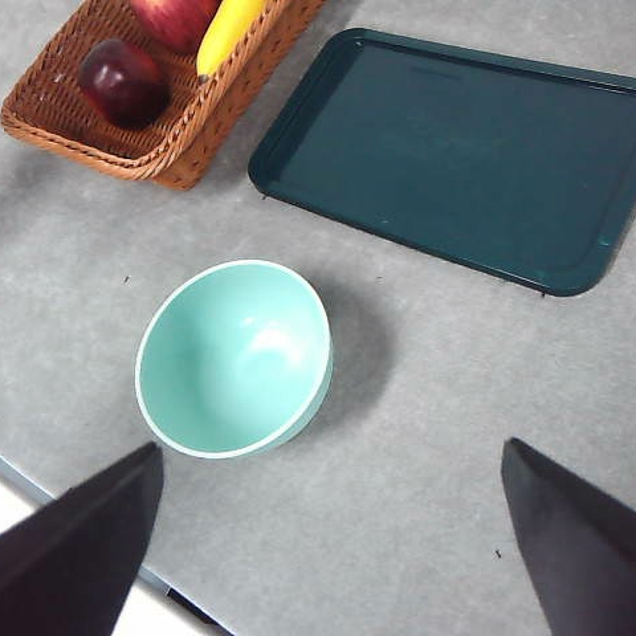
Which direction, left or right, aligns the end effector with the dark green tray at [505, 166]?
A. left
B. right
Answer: B
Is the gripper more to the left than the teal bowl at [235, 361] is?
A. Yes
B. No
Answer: B
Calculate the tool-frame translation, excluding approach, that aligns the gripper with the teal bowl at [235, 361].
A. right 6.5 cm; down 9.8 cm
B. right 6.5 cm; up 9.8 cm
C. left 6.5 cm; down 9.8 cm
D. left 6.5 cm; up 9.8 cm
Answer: C
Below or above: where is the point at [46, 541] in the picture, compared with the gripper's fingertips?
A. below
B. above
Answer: A
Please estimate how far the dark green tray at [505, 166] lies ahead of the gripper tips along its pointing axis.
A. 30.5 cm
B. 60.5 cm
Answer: A
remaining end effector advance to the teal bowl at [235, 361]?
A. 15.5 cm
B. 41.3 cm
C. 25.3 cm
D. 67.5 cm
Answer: C
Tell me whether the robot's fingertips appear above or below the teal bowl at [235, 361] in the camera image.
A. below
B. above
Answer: A
